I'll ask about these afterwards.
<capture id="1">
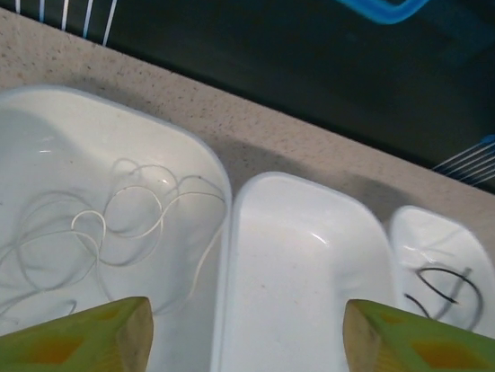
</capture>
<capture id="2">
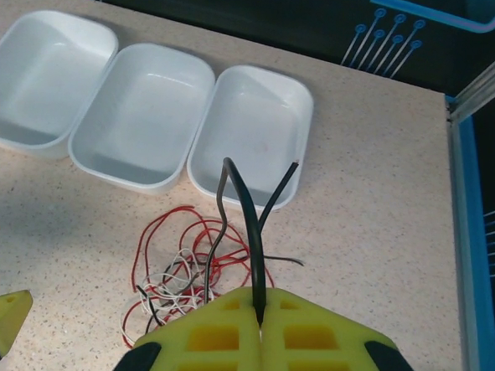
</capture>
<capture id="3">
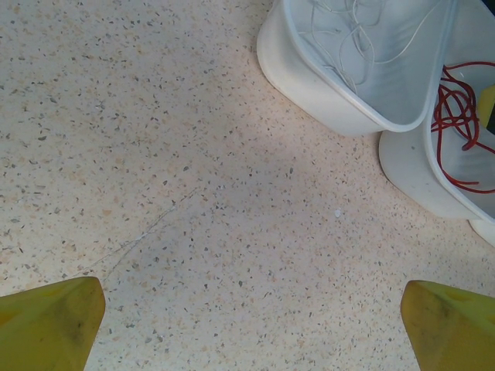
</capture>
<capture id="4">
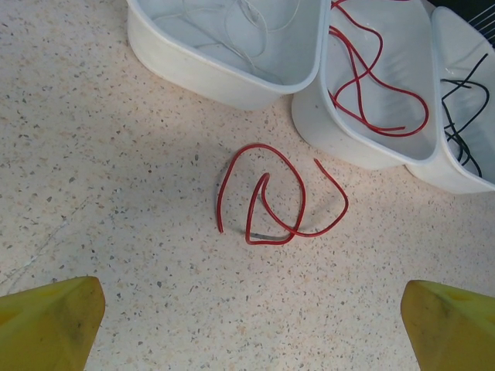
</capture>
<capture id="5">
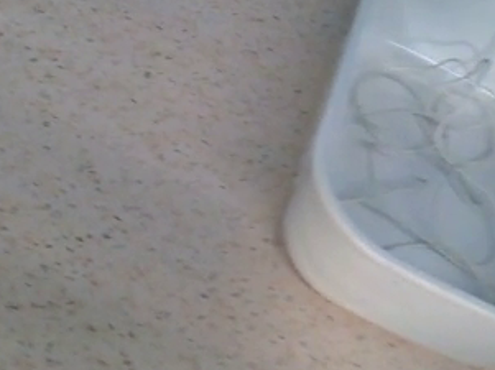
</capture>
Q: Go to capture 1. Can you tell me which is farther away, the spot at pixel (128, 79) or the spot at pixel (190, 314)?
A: the spot at pixel (128, 79)
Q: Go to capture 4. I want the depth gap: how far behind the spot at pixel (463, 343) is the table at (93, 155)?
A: 152 millimetres
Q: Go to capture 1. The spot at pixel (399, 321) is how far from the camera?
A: 76 millimetres
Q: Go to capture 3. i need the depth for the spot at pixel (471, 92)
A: 403 millimetres
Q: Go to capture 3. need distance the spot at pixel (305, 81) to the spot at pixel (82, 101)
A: 159 millimetres
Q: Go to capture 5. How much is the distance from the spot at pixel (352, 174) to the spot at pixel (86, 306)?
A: 174 millimetres
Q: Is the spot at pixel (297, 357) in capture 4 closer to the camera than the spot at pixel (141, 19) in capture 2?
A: yes
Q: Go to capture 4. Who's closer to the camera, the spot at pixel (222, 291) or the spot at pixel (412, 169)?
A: the spot at pixel (222, 291)
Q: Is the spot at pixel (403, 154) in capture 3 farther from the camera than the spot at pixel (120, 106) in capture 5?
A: no
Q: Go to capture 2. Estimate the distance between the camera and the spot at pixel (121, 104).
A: 558 millimetres
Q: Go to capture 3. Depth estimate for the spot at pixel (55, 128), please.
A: 188 millimetres
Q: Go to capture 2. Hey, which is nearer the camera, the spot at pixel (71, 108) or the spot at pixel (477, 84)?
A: the spot at pixel (71, 108)
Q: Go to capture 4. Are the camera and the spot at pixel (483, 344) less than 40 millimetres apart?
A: no
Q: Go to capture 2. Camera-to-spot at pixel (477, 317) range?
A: 519 millimetres
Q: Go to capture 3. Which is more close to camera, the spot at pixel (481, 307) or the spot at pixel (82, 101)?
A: the spot at pixel (481, 307)
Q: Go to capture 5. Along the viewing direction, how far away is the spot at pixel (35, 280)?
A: 271 millimetres
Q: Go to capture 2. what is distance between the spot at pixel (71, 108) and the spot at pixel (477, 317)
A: 749 millimetres
